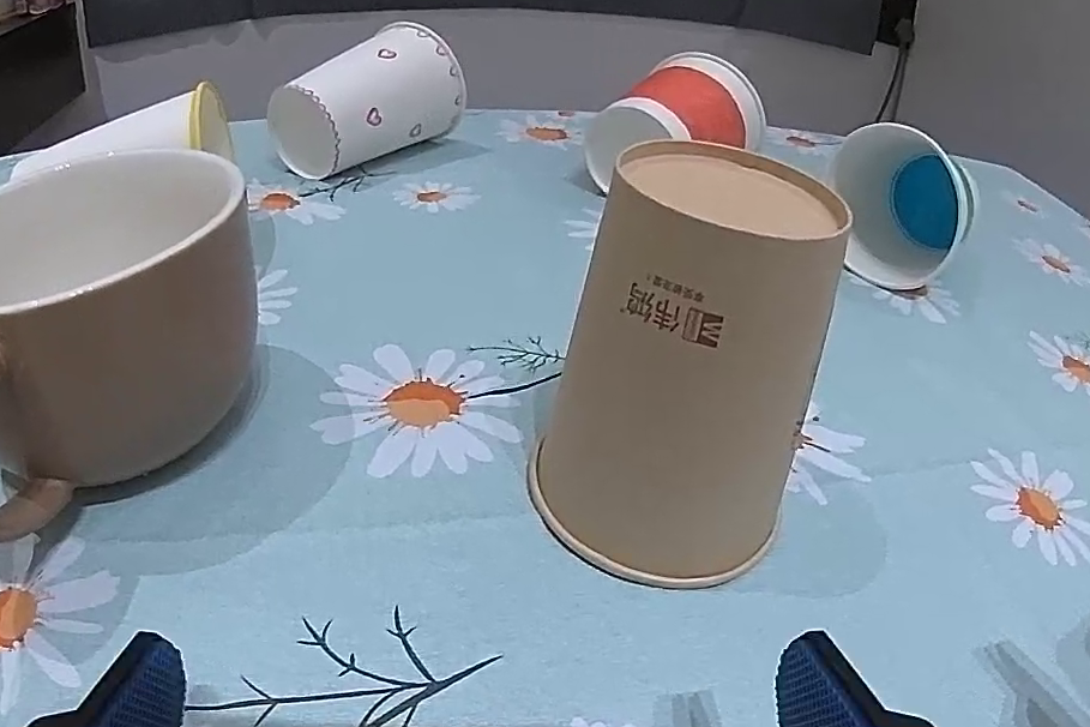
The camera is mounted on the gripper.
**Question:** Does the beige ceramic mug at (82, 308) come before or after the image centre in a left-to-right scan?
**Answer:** Before

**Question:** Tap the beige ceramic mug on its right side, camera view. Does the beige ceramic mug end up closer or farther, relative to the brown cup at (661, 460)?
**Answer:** Farther

